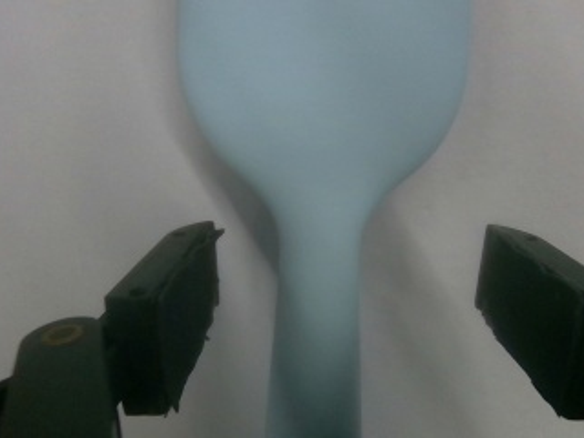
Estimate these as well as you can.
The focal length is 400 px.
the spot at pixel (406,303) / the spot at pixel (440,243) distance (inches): 0.9
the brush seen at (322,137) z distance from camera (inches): 3.2
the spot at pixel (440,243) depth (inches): 5.1
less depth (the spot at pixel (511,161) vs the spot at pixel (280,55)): spot at pixel (280,55)
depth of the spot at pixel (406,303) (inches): 5.1
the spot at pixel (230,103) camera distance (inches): 3.2
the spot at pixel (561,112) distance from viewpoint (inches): 5.2
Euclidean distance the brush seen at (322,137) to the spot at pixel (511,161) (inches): 3.4
